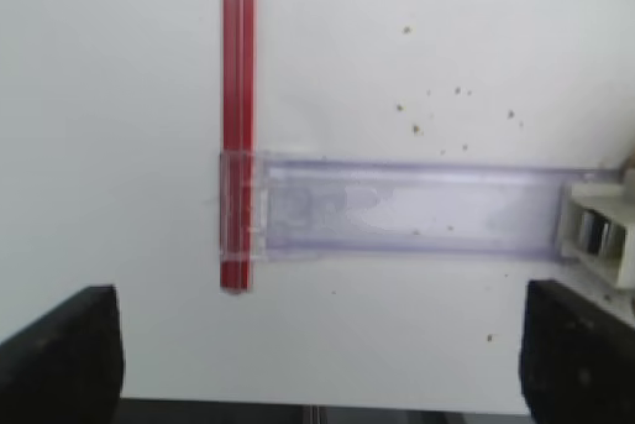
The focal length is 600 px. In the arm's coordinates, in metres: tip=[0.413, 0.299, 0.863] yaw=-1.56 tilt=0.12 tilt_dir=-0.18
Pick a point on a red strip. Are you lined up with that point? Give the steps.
Red strip: at (239, 212)
Where the gripper would land: (312, 194)
Gap right in the image ≈ -0.027 m
Gap up in the image ≈ -0.007 m
Image right, in the arm's axes = (cos(yaw), sin(yaw)) = (cos(-1.56), sin(-1.56)) = (0.011, -1.000)
Image up, in the arm's axes = (-sin(yaw), cos(yaw)) = (1.000, 0.011)
Move = gap right · image right + gap up · image up = -0.027 · (0.011, -1.000) + (-0.007) · (1.000, 0.011) = (-0.007, 0.027) m
Goal = tip + move = (0.413, 0.299) + (-0.007, 0.027) = (0.406, 0.326) m
Distance to move = √((-0.007)² + 0.027²) = 0.028 m
Lined up (within 0.02 m)? 0.028 ≥ 0.02, so no
